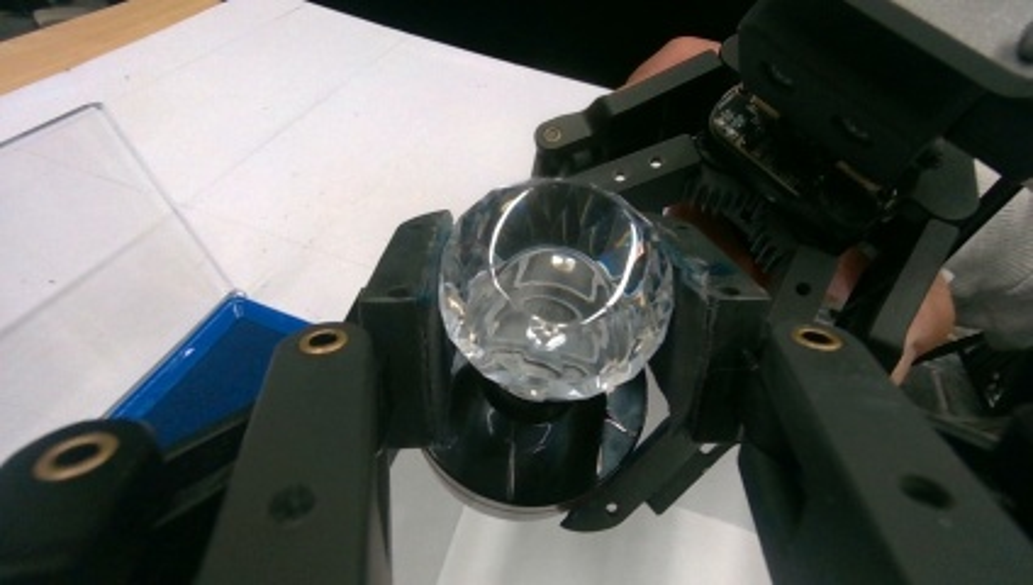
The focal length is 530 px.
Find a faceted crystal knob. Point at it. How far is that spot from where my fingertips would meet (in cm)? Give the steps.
Where the fingertips would meet: at (540, 270), depth ≈ 10.8 cm
Faceted crystal knob: at (556, 301), depth ≈ 8.1 cm
Forward = object depth - fingertip depth = 8.1 - 10.8 = -2.7 cm
Right of the fingertips ≈ 0.1 cm
Down from the fingertips ≈ 0.6 cm
Total distance = sqrt(forward^2 + right^2 + down^2) = sqrt((-2.7)^2 + 0.1^2 + 0.6^2) = 2.8 cm
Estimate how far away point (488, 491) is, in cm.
10.4
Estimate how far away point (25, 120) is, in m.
0.302
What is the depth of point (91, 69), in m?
0.349
